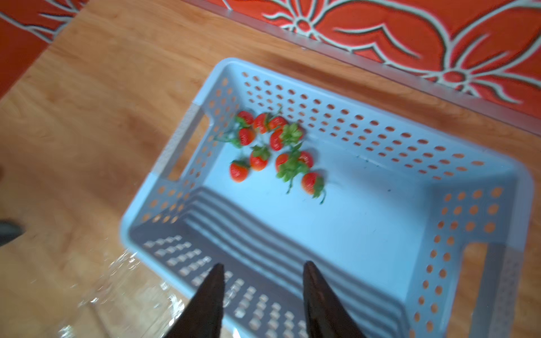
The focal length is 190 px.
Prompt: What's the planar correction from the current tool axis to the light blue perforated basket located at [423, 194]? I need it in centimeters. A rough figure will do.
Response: Move 19 centimeters to the right and 4 centimeters down.

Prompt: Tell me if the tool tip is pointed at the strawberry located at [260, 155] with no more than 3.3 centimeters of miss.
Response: yes

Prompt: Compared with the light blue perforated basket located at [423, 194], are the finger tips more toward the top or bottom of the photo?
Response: The finger tips are closer to the bottom edge than the light blue perforated basket located at [423, 194].

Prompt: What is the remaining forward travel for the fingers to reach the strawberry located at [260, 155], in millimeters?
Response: Around 178 millimeters forward.

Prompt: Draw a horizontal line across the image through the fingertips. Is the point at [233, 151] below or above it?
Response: In the image, the point at [233, 151] is above the fingertips.

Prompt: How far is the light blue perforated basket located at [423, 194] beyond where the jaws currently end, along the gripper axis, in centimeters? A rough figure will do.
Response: Close to 13 centimeters.

